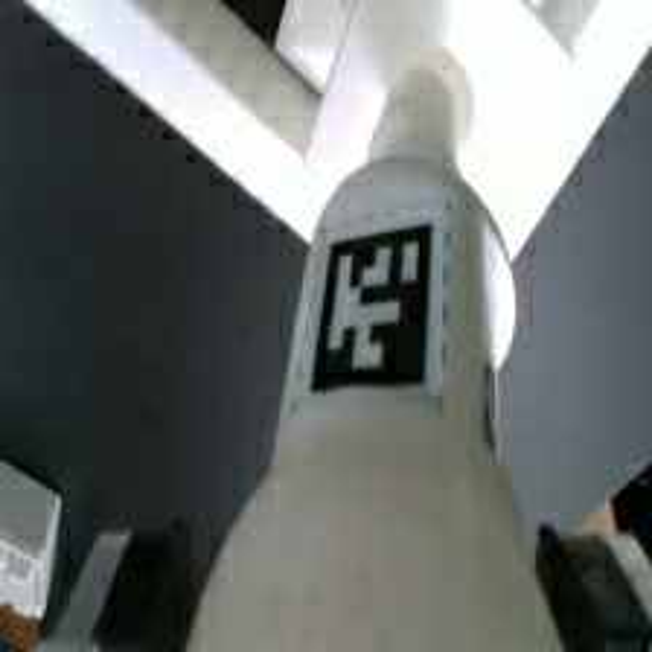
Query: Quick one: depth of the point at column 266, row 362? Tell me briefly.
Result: Maybe 27.7 cm.
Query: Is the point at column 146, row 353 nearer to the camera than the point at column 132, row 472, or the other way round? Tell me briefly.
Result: It's the point at column 146, row 353.
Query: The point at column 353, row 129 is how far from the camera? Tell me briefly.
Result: Close to 16.0 cm.
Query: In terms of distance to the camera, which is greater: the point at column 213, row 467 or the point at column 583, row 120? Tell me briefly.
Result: The point at column 213, row 467, it's more distant.
